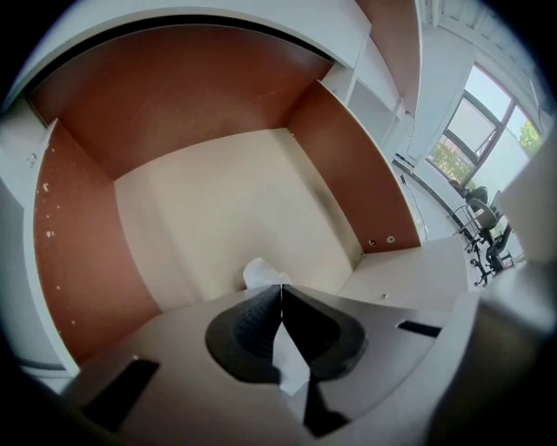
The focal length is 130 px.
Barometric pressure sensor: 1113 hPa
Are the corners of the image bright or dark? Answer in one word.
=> Dark
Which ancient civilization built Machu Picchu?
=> Machu Picchu was built by the Inca, though their empire dates to the 15th century rather than to ancient times.
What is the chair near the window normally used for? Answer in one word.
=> Sitting
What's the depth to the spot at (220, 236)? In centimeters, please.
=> I'd say 12.7 cm.
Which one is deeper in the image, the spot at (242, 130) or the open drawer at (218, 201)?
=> The spot at (242, 130), by depth.
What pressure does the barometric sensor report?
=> The barometric sensor reports a pressure of 1113 hPa.
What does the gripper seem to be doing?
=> It seems to be picking up or putting down a white object in an open compartment.
